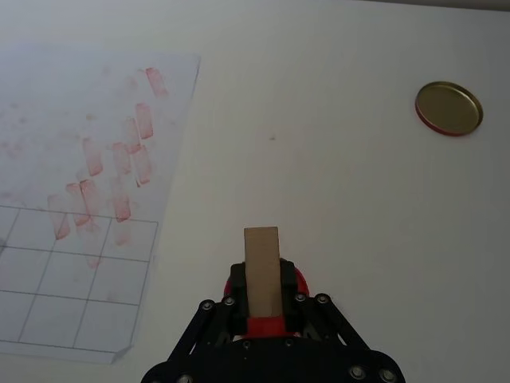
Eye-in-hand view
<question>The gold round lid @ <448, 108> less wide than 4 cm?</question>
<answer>no</answer>
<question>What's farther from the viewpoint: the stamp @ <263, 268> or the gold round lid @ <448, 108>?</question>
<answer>the gold round lid</answer>
